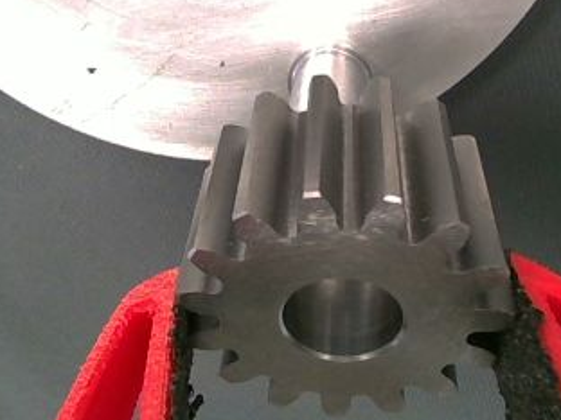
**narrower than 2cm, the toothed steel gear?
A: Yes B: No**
B

